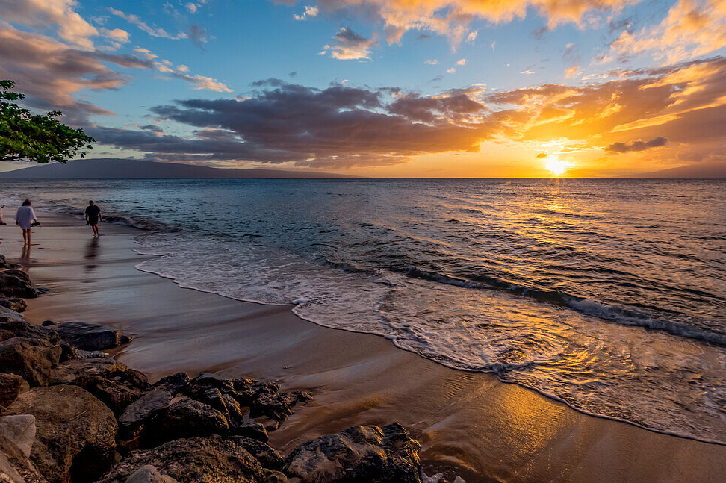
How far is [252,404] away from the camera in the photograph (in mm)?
4635

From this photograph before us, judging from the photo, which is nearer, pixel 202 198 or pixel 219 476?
pixel 219 476

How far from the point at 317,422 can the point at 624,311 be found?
8093mm

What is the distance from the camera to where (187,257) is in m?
14.7

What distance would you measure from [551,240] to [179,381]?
61.0 ft

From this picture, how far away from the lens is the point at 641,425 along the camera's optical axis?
4469 millimetres

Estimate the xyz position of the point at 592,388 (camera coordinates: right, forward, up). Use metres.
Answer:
(3.52, 5.26, -2.25)

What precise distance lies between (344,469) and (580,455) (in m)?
2.75

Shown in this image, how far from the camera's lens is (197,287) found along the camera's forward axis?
10310 millimetres

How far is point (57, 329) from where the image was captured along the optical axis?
6.28 meters

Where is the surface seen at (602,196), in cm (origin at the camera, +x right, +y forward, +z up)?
(4115, 5818, 771)

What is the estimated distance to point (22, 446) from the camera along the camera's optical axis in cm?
263

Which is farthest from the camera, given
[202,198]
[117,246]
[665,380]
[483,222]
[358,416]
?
[202,198]

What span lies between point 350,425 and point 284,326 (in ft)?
11.9

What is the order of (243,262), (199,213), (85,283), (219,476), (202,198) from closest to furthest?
1. (219,476)
2. (85,283)
3. (243,262)
4. (199,213)
5. (202,198)

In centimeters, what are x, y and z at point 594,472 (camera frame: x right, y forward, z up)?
(248, 371, -248)

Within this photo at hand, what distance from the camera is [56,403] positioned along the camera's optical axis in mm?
3356

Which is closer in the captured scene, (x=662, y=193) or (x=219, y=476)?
(x=219, y=476)

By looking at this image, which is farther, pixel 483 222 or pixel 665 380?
pixel 483 222

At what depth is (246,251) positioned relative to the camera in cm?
1647

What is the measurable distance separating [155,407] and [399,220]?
78.0 feet

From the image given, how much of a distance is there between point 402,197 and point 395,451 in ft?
182

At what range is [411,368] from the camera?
5.89m
